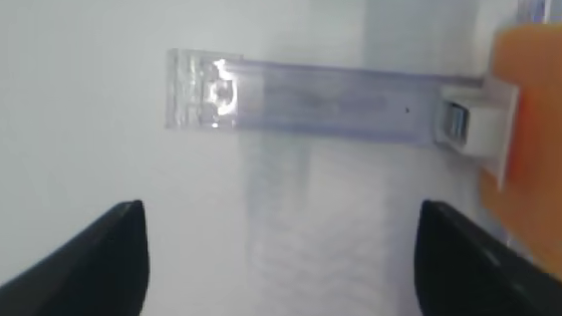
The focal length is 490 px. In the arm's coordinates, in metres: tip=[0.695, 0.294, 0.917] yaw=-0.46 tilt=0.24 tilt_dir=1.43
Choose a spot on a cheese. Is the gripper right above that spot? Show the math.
Cheese: pixel (547, 147)
Spot straight below the gripper: (296, 123)
Offset right in the image ≈ 0.089 m
Offset up in the image ≈ 0.006 m (as if seen from straight overhead; perspective puts the point's pixel below the landing spot)
Image right, in the arm's axes = (cos(yaw), sin(yaw)) = (cos(-0.46), sin(-0.46)) = (0.896, -0.444)
Image up, in the arm's axes = (-sin(yaw), cos(yaw)) = (0.444, 0.896)
Move = offset right × image right + offset up × image up = 0.089 × (0.896, -0.444) + 0.006 × (0.444, 0.896) = (0.082, -0.034) m
Goal = tip + move = (0.695, 0.294) + (0.082, -0.034) = (0.777, 0.260) m
Distance to move = √(0.082² + (-0.034)²) = 0.089 m
Lined up (within 0.02 m)? 0.089 ≥ 0.02, so no
